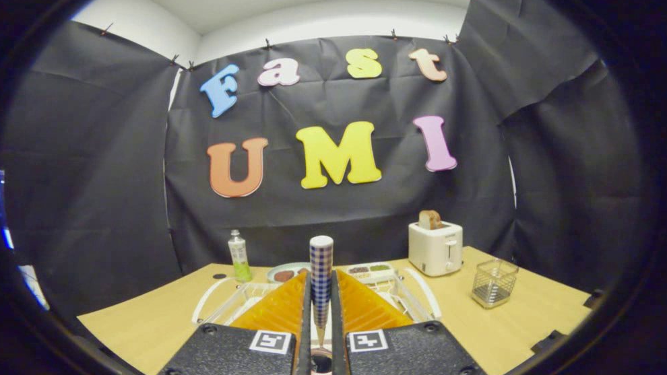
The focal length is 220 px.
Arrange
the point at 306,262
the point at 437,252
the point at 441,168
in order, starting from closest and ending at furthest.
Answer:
the point at 437,252, the point at 306,262, the point at 441,168

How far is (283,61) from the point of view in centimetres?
98.7

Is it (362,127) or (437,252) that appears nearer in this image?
(437,252)

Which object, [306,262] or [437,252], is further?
[306,262]

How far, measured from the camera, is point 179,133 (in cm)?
93.0

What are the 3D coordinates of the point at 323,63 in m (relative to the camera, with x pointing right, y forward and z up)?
(-0.043, 0.985, 0.764)

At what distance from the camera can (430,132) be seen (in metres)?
0.931

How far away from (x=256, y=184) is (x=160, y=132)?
70.6 cm

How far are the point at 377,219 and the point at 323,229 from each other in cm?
23.3

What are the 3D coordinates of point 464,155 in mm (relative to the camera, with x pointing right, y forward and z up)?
(644, 911, 179)

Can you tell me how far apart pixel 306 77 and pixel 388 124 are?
50.2cm

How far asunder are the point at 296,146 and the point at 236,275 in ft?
2.193

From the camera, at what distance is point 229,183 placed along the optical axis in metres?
0.931

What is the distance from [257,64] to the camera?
0.996 meters

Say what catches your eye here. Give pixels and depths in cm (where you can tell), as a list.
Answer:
- white dish rack [424, 296]
- toaster [436, 246]: 56.0 cm
- checkered utensil handle [322, 275]
- wire basket [494, 283]
- counter [154, 323]

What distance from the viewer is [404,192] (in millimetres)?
907

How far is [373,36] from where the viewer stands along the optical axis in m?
1.010

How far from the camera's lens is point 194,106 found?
98.0cm
